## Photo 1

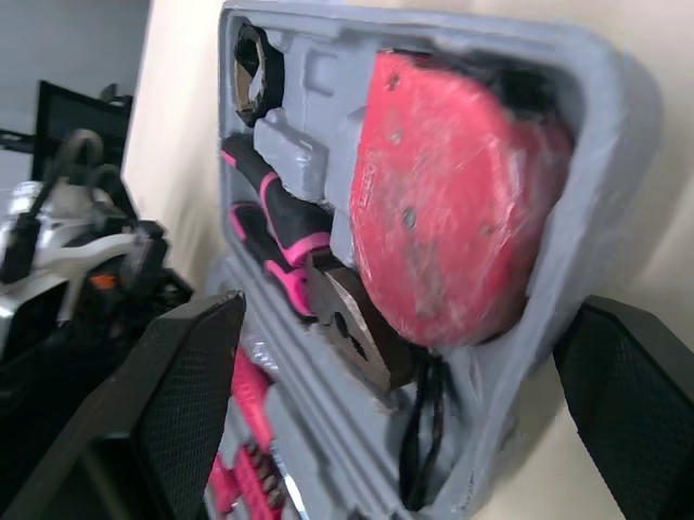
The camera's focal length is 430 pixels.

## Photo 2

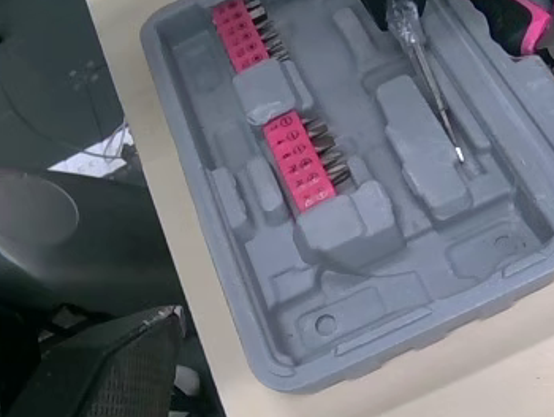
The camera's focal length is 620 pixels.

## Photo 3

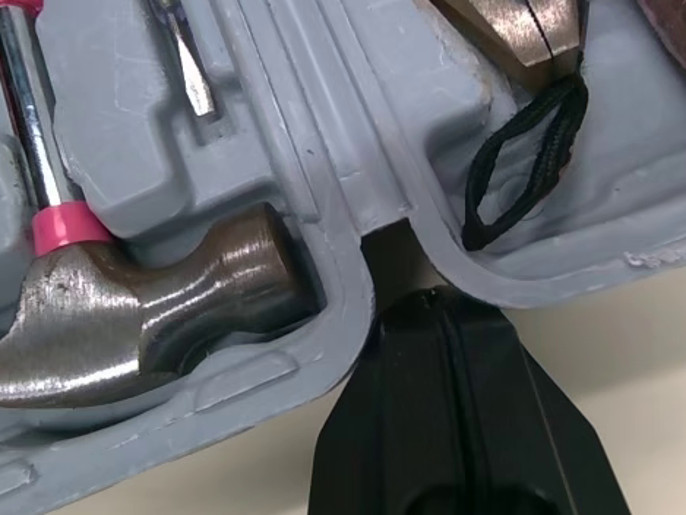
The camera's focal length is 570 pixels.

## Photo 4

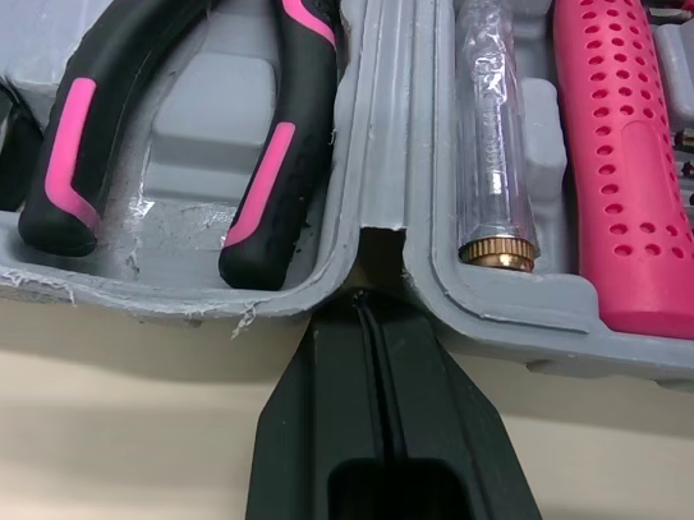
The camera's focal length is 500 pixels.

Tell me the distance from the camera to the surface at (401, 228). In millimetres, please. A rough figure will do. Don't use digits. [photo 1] ninety-four millimetres
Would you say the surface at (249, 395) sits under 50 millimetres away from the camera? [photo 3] no
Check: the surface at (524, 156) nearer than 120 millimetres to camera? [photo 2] no
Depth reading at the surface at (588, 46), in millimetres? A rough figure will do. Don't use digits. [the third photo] one hundred millimetres
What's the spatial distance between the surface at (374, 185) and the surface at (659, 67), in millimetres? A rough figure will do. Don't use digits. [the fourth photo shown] seventy-nine millimetres
